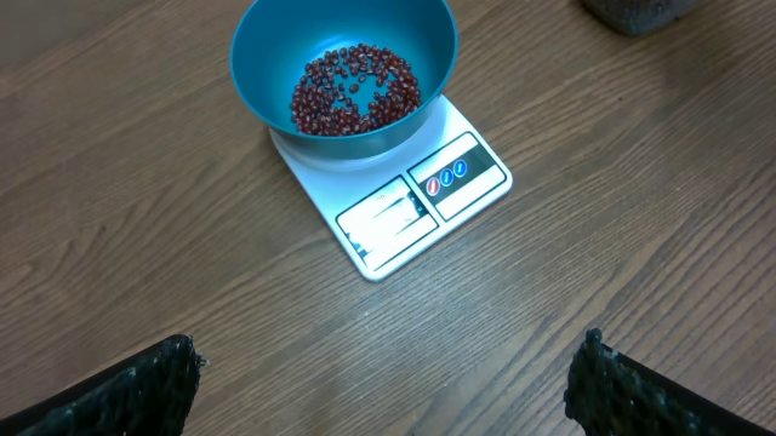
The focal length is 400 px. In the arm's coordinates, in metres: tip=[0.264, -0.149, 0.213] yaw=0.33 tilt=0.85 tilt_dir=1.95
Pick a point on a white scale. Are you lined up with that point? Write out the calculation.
White scale: pixel (394, 199)
Going straight down, the gripper lands at: (404, 373)
Offset right in the image: about -0.007 m
Offset up in the image: about 0.134 m
Image right, in the arm's axes = (cos(yaw), sin(yaw)) = (cos(0.33), sin(0.33)) = (0.946, 0.324)
Image up, in the arm's axes = (-sin(yaw), cos(yaw)) = (-0.324, 0.946)
Move = offset right * image right + offset up * image up = -0.007 * (0.946, 0.324) + 0.134 * (-0.324, 0.946) = (-0.050, 0.124) m
New position = tip + move = (0.264, -0.149) + (-0.050, 0.124) = (0.214, -0.025) m
Length of the move = sqrt((-0.050)^2 + 0.124^2) = 0.134 m
Lined up (within 0.02 m)? 0.134 >= 0.02, so no
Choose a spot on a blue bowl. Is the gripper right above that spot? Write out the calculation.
Blue bowl: pixel (289, 29)
Going straight down, the gripper lands at: (404, 373)
Offset right in the image: about -0.094 m
Offset up in the image: about 0.271 m
Image right, in the arm's axes = (cos(yaw), sin(yaw)) = (cos(0.33), sin(0.33)) = (0.946, 0.324)
Image up, in the arm's axes = (-sin(yaw), cos(yaw)) = (-0.324, 0.946)
Move = offset right * image right + offset up * image up = -0.094 * (0.946, 0.324) + 0.271 * (-0.324, 0.946) = (-0.177, 0.226) m
New position = tip + move = (0.264, -0.149) + (-0.177, 0.226) = (0.087, 0.077) m
Length of the move = sqrt((-0.177)^2 + 0.226^2) = 0.287 m
Lined up (within 0.02 m)? 0.287 >= 0.02, so no
